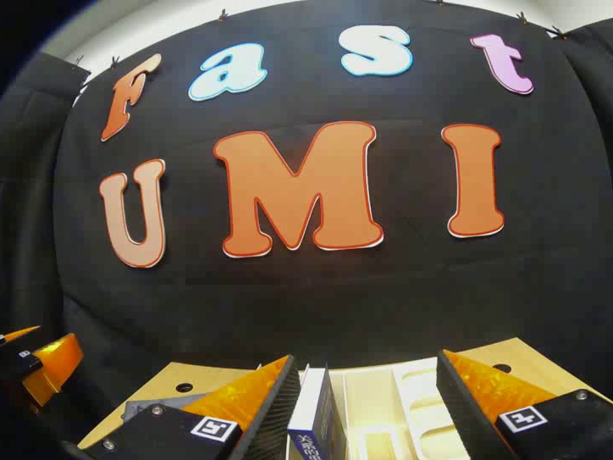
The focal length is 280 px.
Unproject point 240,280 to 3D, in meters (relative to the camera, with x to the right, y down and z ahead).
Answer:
(-0.162, 0.134, 0.631)

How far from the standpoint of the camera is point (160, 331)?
28.21 inches

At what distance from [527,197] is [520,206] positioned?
0.116 ft

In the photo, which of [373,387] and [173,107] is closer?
[373,387]

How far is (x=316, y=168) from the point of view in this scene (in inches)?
21.57

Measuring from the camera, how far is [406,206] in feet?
1.775

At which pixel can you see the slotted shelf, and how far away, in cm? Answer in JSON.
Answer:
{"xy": [422, 423], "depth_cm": 24.4}

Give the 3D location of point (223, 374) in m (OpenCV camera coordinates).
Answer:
(-0.269, 0.473, 0.682)

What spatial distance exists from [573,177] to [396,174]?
1.716ft

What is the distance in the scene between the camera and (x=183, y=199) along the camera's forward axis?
0.617 metres

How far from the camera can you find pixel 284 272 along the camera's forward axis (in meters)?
0.607

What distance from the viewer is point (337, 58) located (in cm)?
52.8

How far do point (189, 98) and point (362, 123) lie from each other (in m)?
0.470

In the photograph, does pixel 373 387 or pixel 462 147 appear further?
pixel 462 147

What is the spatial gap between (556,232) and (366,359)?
2.142ft

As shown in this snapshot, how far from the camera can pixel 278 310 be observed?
2.084 feet

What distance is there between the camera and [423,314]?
588 millimetres

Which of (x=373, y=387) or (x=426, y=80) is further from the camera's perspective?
(x=426, y=80)
